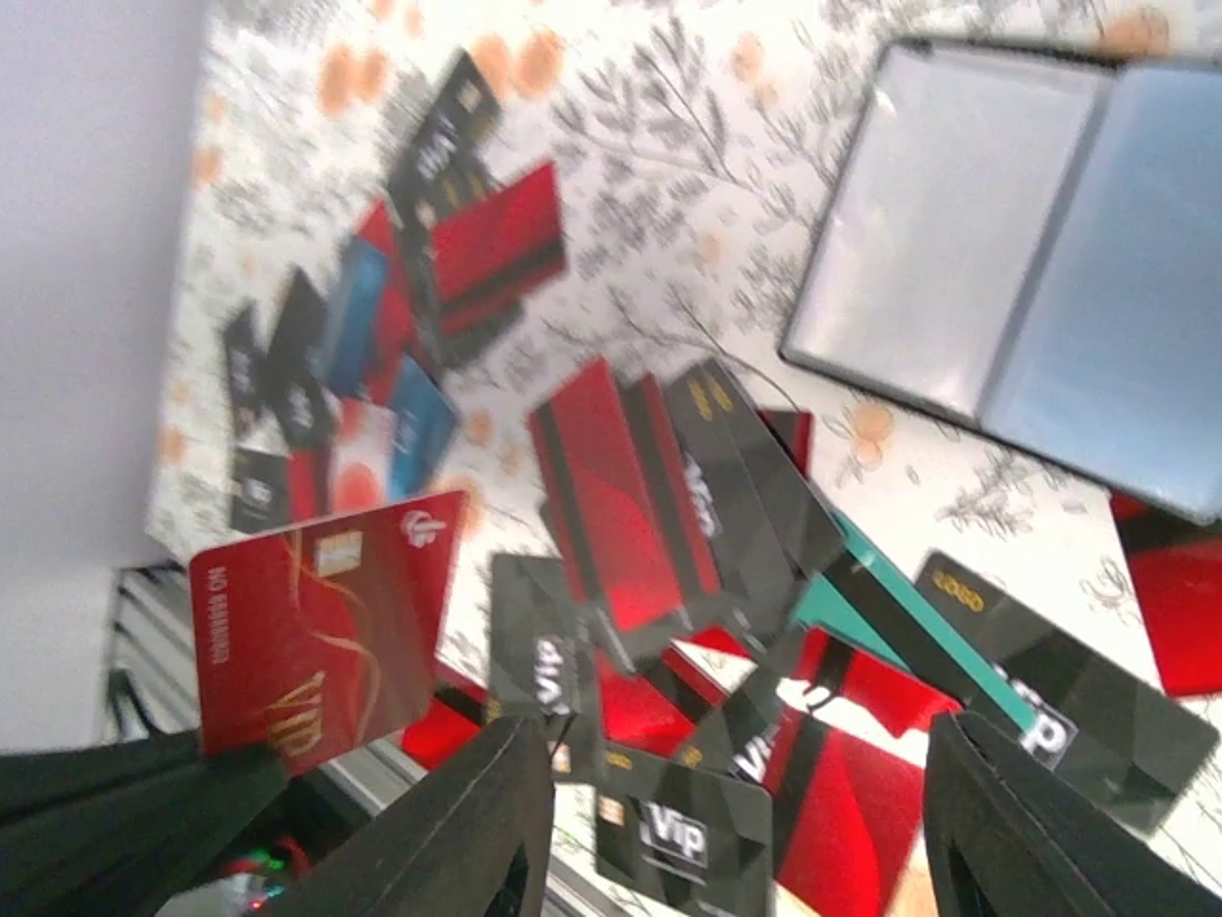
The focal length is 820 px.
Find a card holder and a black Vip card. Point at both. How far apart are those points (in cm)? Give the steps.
Card holder: at (1117, 228), depth ≈ 19.8 cm
Black Vip card: at (678, 820), depth ≈ 29.3 cm
Offset in the image plane ≈ 21.6 cm
Depth offset = 29.3 - 19.8 = 9.5 cm
Straight-line distance = √(offset in the image plane² + depth offset²) = √(21.6² + 9.5²) = 23.6 cm
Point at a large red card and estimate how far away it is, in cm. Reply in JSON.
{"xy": [319, 597], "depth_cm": 17.2}
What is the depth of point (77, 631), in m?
0.641
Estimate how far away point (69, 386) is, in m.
0.600
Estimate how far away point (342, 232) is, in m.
0.457
